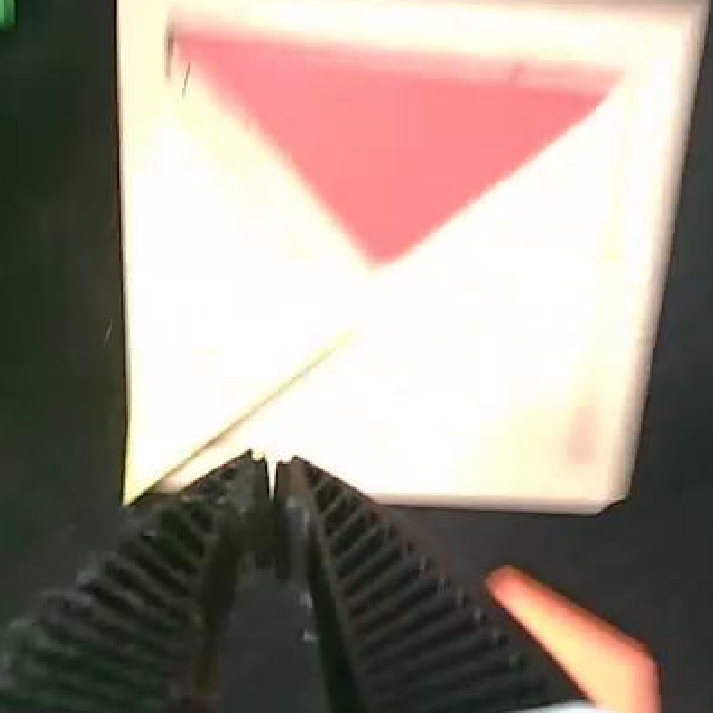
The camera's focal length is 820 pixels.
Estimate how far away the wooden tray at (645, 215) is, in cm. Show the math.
Actual size ≈ 12.8 cm
Opposite edges: (123, 230), (667, 247)
Apparent size = √((667 - 123)² + (247 - 230)²) = 544 px
Depth = focal length × actual size / apparent size = 820 × 12.8 / 544 = 19.3 cm
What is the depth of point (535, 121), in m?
0.184
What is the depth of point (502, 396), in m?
0.207
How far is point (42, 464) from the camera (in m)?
0.209
